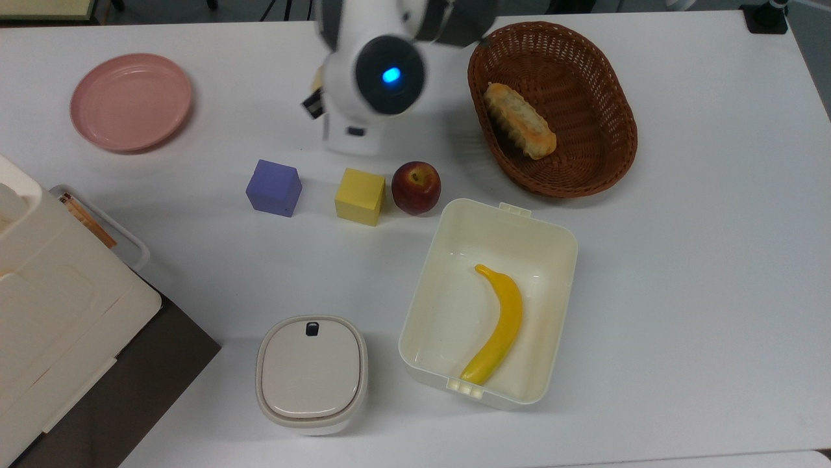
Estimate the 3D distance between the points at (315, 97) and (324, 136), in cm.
13.2
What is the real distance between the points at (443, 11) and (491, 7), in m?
0.049
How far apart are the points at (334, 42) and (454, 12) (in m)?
0.119
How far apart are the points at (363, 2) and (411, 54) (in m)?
0.064
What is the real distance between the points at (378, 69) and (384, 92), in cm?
2.1
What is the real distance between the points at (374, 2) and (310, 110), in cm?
27.3
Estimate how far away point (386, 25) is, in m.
0.514
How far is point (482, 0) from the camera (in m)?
0.556
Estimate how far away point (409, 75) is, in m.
0.524
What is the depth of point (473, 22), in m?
0.568
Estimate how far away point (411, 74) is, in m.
0.525
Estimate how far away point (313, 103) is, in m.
0.761
